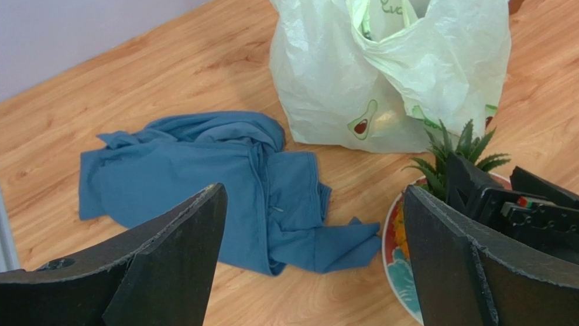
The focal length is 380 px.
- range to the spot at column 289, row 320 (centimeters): 48.4
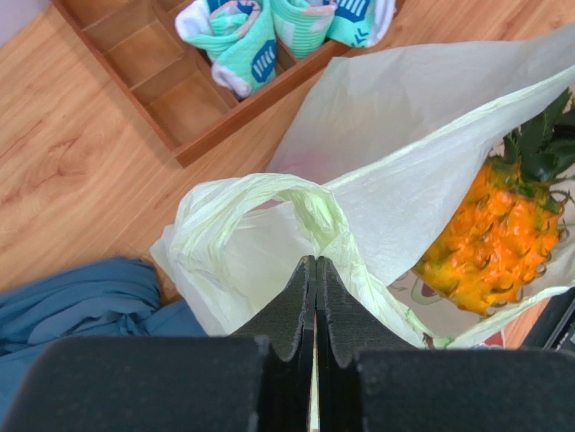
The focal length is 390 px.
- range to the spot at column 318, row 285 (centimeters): 11.4
